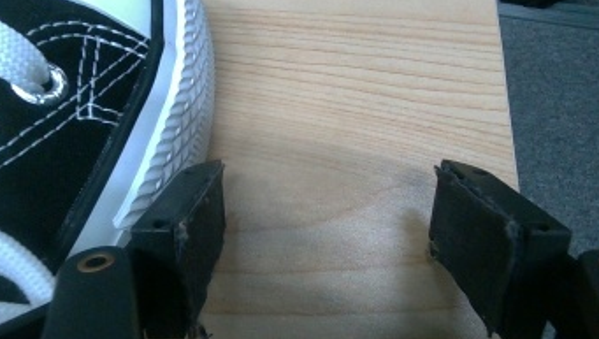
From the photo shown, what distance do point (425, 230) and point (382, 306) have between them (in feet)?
0.085

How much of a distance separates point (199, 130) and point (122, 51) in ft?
0.093

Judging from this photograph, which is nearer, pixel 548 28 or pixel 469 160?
pixel 469 160

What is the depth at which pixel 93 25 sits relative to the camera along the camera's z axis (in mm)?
88

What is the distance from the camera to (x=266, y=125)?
129 mm

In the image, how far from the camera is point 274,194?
0.382 ft

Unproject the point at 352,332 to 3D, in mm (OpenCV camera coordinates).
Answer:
(13, 42, 97)

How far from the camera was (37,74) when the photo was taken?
76mm

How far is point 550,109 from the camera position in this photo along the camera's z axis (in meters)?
0.939

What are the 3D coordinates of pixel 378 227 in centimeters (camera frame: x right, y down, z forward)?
(2.3, 1.7, 11.2)

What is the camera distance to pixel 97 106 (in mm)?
83

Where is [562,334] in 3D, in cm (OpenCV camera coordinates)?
(4.5, 2.8, 6.5)

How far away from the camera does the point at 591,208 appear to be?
31.99 inches

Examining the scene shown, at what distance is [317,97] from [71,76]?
78 mm

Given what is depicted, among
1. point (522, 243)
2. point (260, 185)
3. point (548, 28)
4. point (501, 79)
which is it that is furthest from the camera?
point (548, 28)

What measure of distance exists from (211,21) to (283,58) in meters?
0.036

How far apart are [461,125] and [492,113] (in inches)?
0.52

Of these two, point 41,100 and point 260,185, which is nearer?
point 41,100

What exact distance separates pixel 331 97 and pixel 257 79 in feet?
0.091

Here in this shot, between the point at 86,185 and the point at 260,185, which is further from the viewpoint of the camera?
the point at 260,185

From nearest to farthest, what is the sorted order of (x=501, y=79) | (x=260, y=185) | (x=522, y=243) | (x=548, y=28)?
1. (x=522, y=243)
2. (x=260, y=185)
3. (x=501, y=79)
4. (x=548, y=28)

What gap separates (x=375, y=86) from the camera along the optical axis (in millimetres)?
138

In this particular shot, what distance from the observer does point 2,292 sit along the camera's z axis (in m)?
0.066
